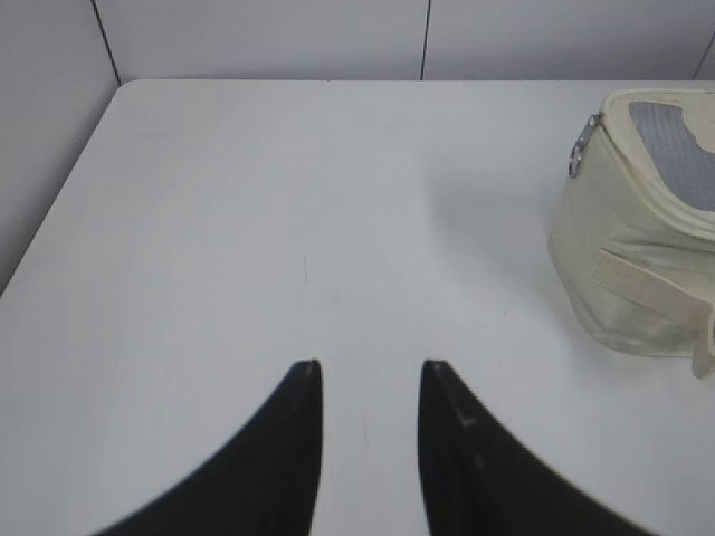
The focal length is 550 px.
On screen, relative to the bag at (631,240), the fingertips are lower.
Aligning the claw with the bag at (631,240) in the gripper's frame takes 181 mm right and 56 mm down.
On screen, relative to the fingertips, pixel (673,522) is lower.
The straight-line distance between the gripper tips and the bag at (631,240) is 314 mm.
